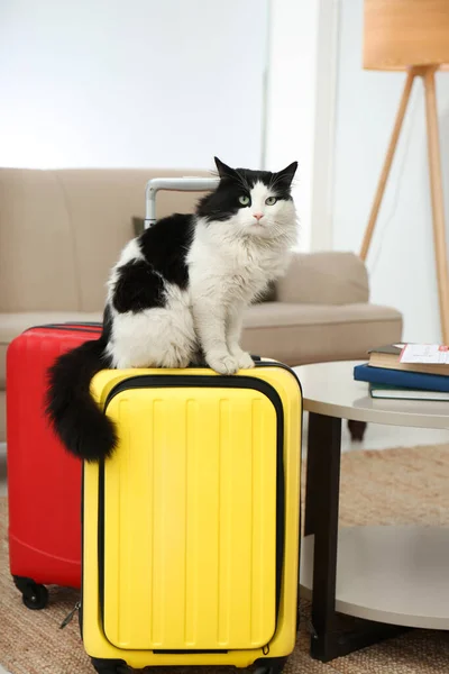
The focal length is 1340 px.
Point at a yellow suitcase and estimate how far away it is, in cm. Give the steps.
Location: (193, 520)
Endpoints: (175, 664), (211, 372)
Size in the image = √((211 - 175)² + (664 - 372)²) = 294 px
True size ≈ 47.9 cm
Distance from the camera = focal length × true size / size in the image = 1340 × 47.9 / 294 = 218.3 cm
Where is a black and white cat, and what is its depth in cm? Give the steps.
Location: (180, 297)
Endpoints: (58, 434), (296, 164)
Size in the image = √((296 - 58)² + (434 - 164)²) = 360 px
True size ≈ 61.7 cm
Distance from the camera = focal length × true size / size in the image = 1340 × 61.7 / 360 = 229.7 cm
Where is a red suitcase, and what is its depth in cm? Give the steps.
Location: (40, 467)
Endpoints: (38, 328), (43, 607)
Size in the image = √((43 - 38)² + (607 - 328)²) = 279 px
True size ≈ 52.3 cm
Distance from the camera = focal length × true size / size in the image = 1340 × 52.3 / 279 = 251.2 cm
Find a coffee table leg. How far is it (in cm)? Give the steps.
Location: (324, 547)
Endpoints: (315, 415), (340, 655)
Size in the image = √((340 - 315)² + (655 - 415)²) = 241 px
True size ≈ 42.3 cm
Distance from the camera = focal length × true size / size in the image = 1340 × 42.3 / 241 = 235.2 cm
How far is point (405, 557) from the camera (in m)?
2.566
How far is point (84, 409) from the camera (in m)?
2.169
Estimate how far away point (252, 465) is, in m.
2.180
